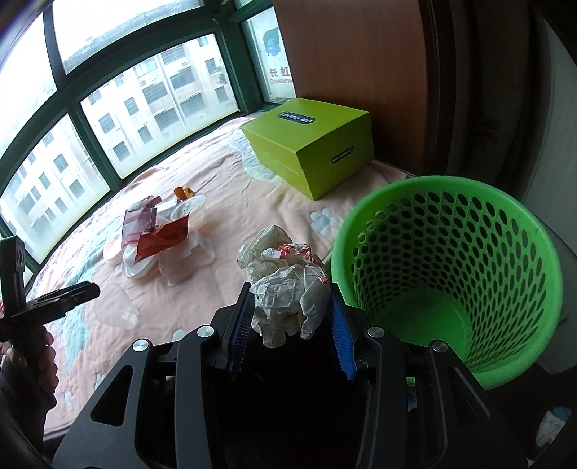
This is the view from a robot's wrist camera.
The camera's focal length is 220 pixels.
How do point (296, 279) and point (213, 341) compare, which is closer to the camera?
Point (213, 341)

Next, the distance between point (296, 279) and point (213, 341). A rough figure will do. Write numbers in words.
Five centimetres

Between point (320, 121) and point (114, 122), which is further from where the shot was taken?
Point (114, 122)

